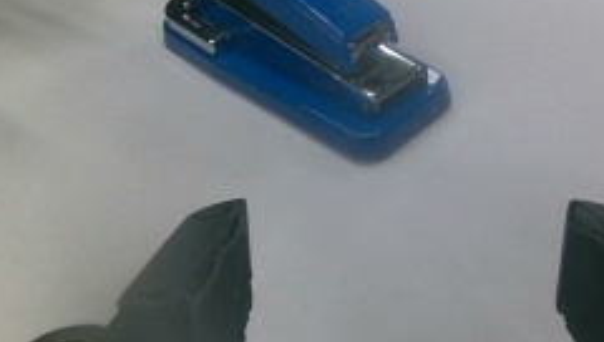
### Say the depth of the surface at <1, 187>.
20.7cm.

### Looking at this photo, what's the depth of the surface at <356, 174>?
18.6cm.

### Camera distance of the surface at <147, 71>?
24.6cm.

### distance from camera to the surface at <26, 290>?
17.2cm.

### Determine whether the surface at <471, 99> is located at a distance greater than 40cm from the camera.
No.

